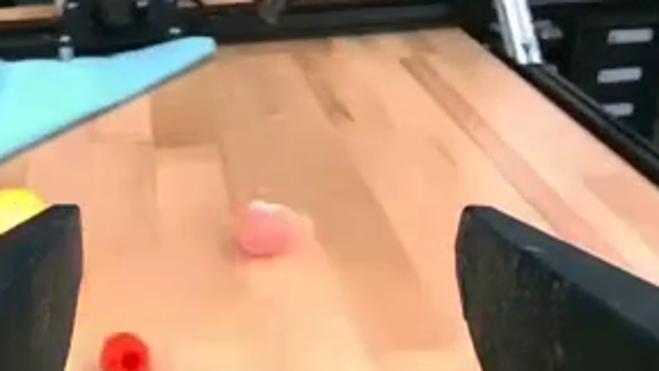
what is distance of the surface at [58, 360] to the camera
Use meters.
Depth: 0.093m.
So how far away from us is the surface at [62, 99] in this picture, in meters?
It's about 0.606m away.
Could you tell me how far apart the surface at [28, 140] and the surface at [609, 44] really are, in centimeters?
About 62.4cm apart.
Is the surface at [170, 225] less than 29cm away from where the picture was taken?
No.
